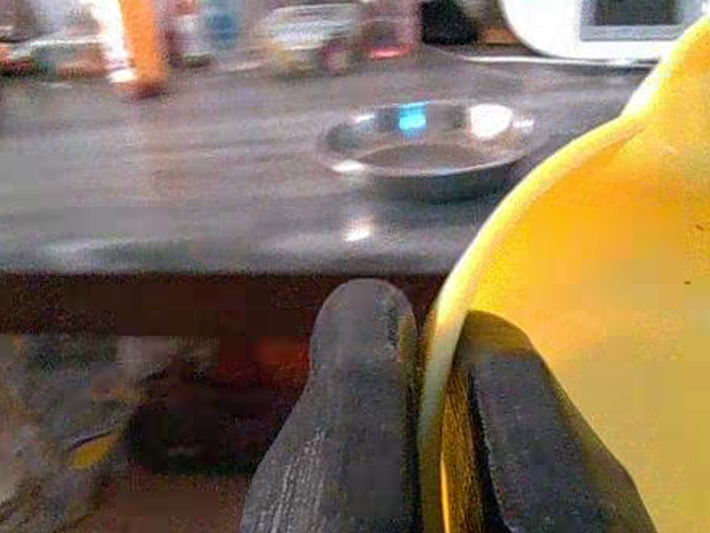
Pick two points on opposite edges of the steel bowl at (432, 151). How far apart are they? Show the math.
Actual size ≈ 13.8 cm
Edge pixels: (320, 151), (528, 151)
Apparent size = 528 - 320 = 208 px
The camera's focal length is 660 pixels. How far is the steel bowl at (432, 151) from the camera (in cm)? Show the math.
Distance = focal length · actual size / apparent size = 660 · 13.8 / 208 = 43.8 cm
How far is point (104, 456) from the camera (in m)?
1.00
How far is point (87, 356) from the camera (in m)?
1.03
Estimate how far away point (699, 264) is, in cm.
14.0
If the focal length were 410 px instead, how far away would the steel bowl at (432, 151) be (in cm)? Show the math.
Distance = focal length · actual size / apparent size = 410 · 13.8 / 208 = 27.2 cm
